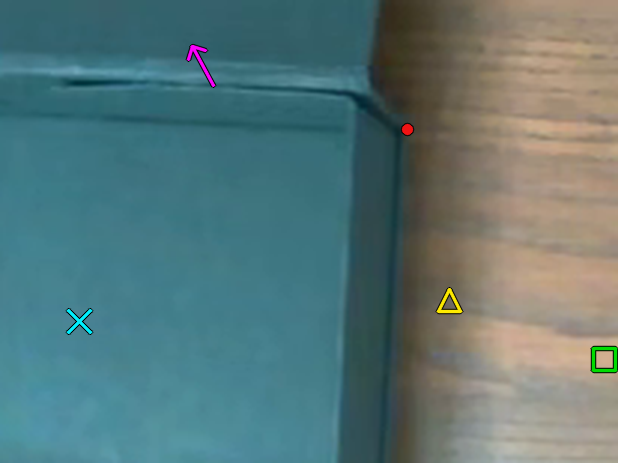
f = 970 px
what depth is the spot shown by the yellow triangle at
Approximately 31.1 centimeters.

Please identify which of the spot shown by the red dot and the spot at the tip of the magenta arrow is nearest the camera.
The spot at the tip of the magenta arrow is the nearer one.

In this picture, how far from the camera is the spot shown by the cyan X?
I'd say 33.7 centimeters.

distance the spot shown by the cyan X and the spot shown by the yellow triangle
That's roughly 12.5 centimeters.

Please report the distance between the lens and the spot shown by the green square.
Depth: 30.1 centimeters.

